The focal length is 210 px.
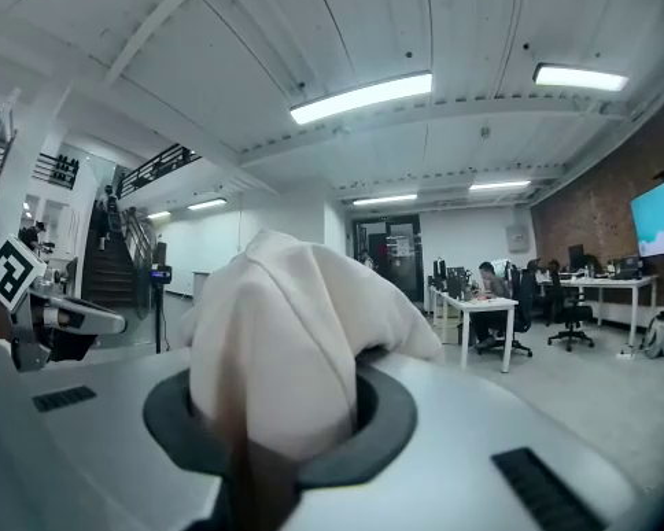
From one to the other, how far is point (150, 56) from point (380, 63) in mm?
2124

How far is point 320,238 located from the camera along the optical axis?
143.12 inches

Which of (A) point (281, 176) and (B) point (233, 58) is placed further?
(A) point (281, 176)

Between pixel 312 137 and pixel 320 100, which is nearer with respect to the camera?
pixel 320 100

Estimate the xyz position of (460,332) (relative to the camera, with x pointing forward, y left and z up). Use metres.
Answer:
(3.110, -2.016, -1.081)

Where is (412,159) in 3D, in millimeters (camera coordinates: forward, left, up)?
(3214, -1424, 1730)

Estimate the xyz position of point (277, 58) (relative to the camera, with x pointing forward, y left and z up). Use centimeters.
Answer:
(120.9, 38.8, 177.0)

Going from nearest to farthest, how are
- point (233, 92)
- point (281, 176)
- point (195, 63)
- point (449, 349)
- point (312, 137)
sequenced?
1. point (195, 63)
2. point (233, 92)
3. point (312, 137)
4. point (449, 349)
5. point (281, 176)

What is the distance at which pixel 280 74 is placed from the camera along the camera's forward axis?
1.39m

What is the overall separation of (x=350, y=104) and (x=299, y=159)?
1808 millimetres

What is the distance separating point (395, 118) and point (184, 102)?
2445 millimetres

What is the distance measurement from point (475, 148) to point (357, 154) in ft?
6.41

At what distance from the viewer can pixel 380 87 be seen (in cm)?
126.0

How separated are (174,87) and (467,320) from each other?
3935mm

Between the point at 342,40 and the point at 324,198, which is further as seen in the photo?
the point at 324,198

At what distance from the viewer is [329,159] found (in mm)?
3148

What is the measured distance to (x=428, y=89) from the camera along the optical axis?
4.153 ft

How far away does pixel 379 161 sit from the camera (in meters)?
3.24

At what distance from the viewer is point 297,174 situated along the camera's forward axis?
3.62 m

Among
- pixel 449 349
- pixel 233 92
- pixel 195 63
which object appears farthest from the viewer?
pixel 449 349

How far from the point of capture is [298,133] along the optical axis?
237.0cm

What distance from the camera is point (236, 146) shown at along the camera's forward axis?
2.49 m

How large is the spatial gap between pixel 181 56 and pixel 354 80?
1.65 m
